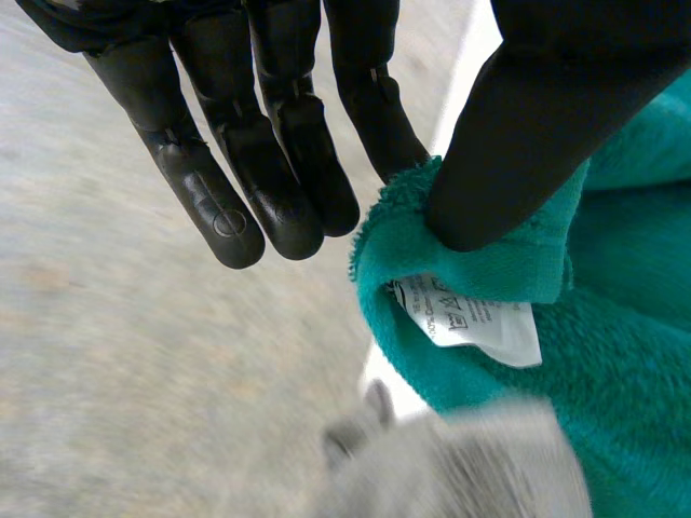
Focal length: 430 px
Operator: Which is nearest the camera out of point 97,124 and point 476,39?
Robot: point 97,124
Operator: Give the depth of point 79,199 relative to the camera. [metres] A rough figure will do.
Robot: 0.47 metres
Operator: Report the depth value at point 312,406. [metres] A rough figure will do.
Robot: 0.56 metres
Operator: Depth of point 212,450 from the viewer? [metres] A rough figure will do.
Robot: 0.52 metres
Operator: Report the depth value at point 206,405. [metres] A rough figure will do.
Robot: 0.52 metres
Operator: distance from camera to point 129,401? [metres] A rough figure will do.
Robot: 0.49 metres
